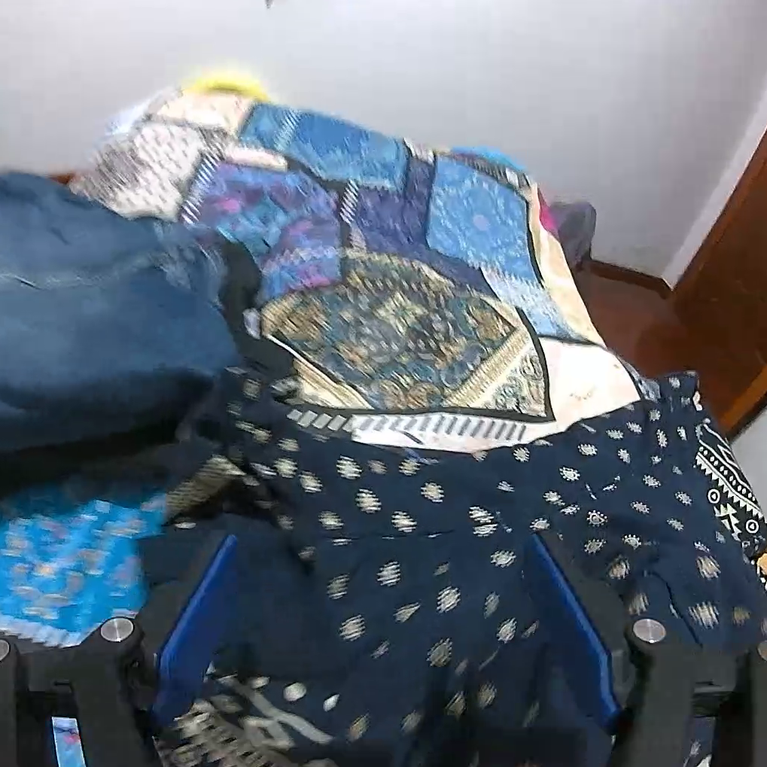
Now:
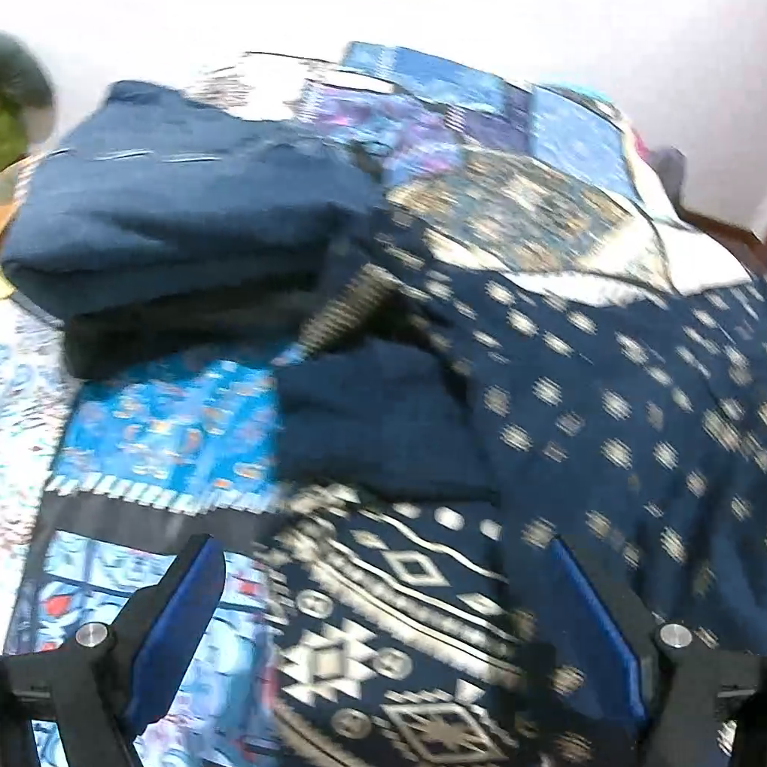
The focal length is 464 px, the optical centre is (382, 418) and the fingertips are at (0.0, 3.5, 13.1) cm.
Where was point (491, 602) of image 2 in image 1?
[333, 763]
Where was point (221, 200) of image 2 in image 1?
[85, 358]
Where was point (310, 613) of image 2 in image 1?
[183, 766]
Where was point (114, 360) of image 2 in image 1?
[2, 482]
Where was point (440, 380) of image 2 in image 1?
[287, 558]
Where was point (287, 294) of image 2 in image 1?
[150, 448]
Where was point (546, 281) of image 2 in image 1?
[410, 424]
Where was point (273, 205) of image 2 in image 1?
[131, 369]
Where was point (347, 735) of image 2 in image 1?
out of view
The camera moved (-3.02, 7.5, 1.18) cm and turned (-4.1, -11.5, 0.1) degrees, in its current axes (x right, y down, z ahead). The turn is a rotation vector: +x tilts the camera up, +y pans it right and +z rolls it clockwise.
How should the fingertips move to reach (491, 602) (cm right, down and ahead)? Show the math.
In image 1: (333, 763)
Lens distortion: too large to triangulate
Estimated depth ≈ 17.0 cm
Right of the camera ≈ 4.3 cm
Down from the camera ≈ 7.3 cm
From the fingertips = (right, down, depth) - fingertips = (4.3, 7.3, 17.0) - (0.0, 3.5, 13.1) = (4.3, 3.8, 3.9) cm
Between the fingers? no
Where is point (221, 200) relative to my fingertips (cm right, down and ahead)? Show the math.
In image 1: (85, 358)
Lens distortion: too large to triangulate
Estimated depth ≈ 22.4 cm
Right of the camera ≈ -8.9 cm
Down from the camera ≈ -12.0 cm
From the fingertips = (right, down, depth) - fingertips = (-8.9, -12.0, 22.4) - (0.0, 3.5, 13.1) = (-8.9, -15.5, 9.3) cm
Between the fingers? no
